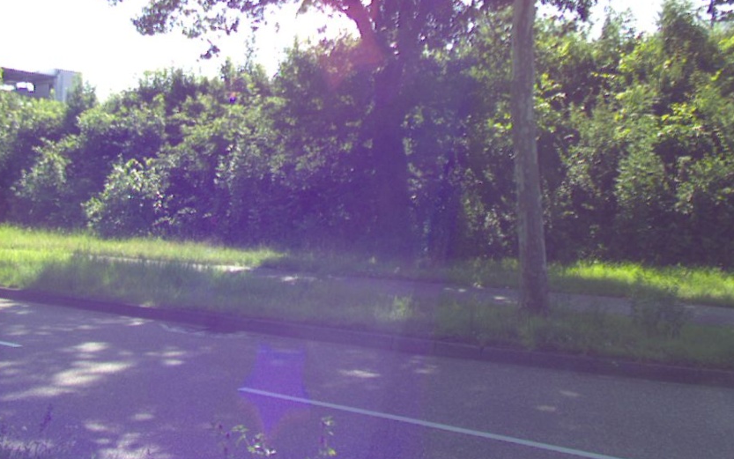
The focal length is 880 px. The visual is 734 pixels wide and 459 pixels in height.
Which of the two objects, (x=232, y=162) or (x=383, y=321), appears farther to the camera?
(x=232, y=162)

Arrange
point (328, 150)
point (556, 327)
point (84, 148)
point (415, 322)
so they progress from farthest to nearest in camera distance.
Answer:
point (84, 148)
point (328, 150)
point (415, 322)
point (556, 327)

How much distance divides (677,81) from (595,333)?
51.7 ft

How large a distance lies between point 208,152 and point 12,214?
9.23m

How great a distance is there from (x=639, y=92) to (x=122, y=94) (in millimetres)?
21944

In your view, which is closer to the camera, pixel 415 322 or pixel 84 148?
pixel 415 322

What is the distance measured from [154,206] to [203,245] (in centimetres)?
390

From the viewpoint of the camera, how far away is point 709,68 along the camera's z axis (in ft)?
85.9

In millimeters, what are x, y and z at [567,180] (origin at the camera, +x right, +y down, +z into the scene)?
(4842, -1222, 22967)

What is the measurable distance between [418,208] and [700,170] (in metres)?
7.43

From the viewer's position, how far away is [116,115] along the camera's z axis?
35071 millimetres

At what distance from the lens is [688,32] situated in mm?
26159

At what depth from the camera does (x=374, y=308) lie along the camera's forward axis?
1270cm

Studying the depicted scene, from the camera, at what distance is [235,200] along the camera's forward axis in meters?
27.2

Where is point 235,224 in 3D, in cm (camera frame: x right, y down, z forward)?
(-408, -13, 2698)

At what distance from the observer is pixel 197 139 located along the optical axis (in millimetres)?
31044

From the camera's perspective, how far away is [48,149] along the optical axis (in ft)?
119

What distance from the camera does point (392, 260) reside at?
23.4 meters

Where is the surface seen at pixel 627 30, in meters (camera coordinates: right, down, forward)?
(7.68, -5.85, 27.91)

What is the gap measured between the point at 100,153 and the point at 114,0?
11.7m

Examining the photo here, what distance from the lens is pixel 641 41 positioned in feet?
91.2

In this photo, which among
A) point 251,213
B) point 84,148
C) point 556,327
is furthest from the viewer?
point 84,148

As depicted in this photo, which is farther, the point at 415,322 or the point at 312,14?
the point at 312,14
